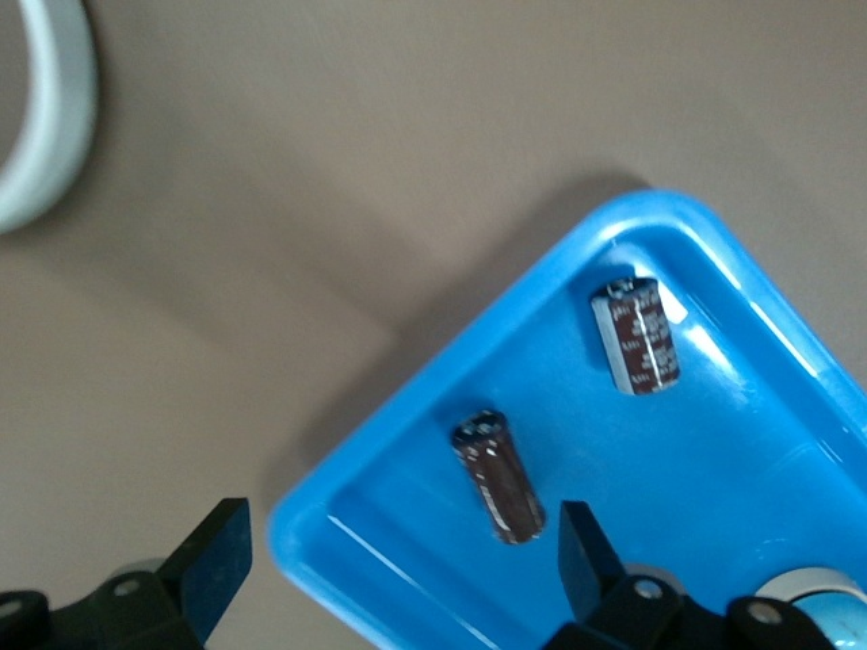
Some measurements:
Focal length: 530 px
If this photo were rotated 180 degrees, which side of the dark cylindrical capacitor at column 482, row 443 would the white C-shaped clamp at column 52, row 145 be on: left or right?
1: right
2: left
1: right
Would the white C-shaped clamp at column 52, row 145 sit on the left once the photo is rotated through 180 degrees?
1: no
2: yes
1: no
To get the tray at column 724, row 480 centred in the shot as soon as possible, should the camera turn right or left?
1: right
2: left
1: right
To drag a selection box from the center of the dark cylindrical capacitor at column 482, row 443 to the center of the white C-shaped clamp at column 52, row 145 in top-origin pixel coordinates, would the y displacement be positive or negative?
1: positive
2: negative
2: negative
